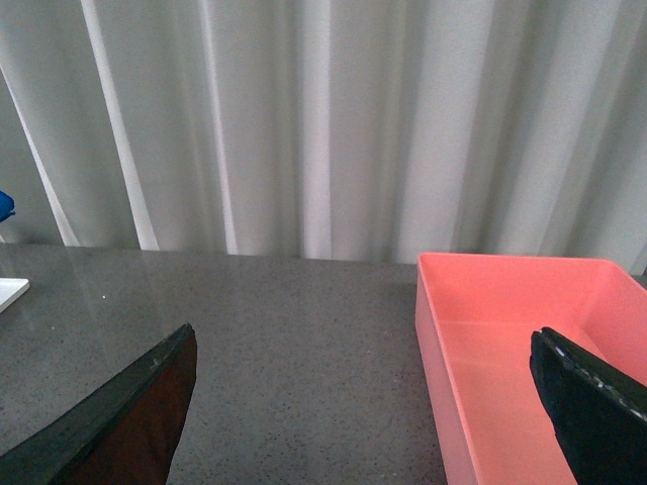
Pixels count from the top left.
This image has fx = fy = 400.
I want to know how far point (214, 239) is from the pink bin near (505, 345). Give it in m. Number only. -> 0.506
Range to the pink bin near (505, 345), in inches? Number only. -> 19.9
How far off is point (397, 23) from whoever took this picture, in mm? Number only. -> 522
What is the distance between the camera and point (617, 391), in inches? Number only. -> 2.9
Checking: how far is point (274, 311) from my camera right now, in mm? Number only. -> 568
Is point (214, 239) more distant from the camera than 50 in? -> No.
